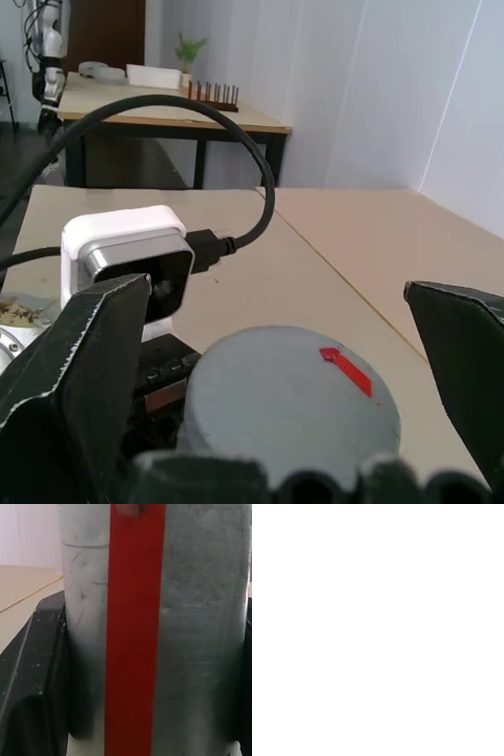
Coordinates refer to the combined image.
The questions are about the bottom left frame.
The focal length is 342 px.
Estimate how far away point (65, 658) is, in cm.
7.0
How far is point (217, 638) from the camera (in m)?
0.064
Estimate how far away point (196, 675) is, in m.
0.064
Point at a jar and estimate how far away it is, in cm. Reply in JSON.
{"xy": [155, 605], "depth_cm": 6.0}
